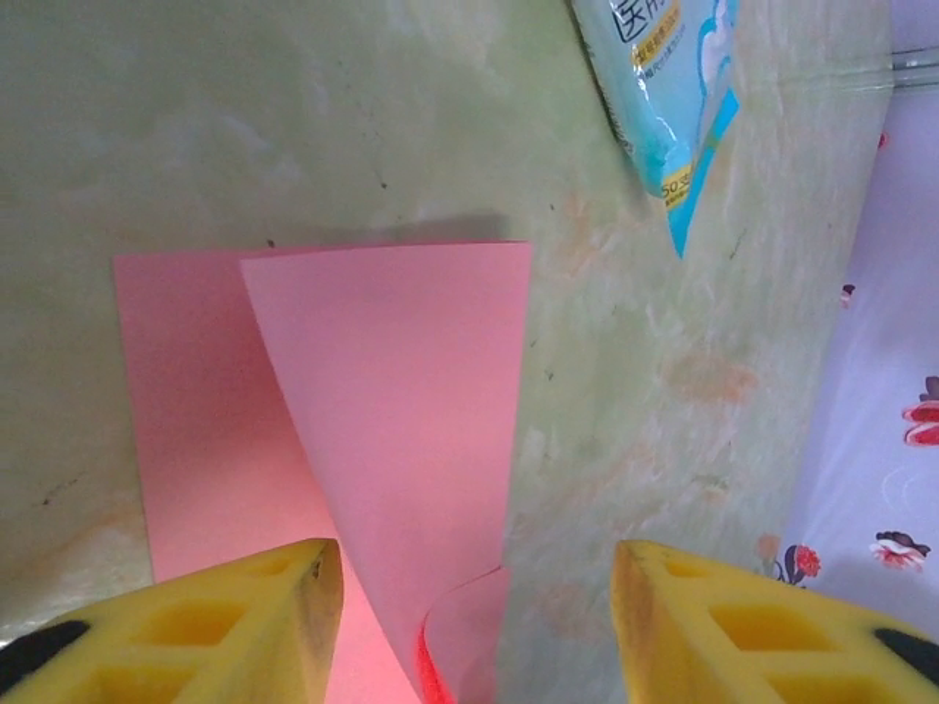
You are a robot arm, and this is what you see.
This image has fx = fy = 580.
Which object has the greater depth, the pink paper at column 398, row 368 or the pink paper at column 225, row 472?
pink paper at column 398, row 368
